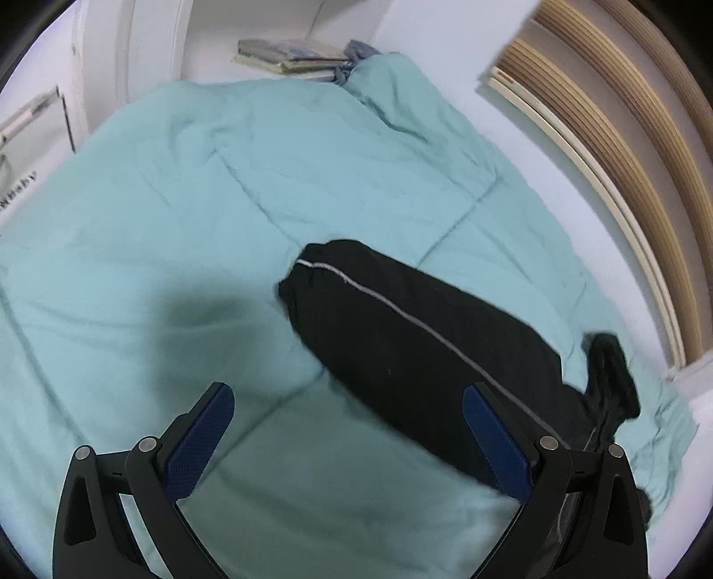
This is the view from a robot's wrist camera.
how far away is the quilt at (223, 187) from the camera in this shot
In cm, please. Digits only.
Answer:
25.3
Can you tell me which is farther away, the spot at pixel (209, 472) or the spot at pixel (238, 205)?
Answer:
spot at pixel (238, 205)
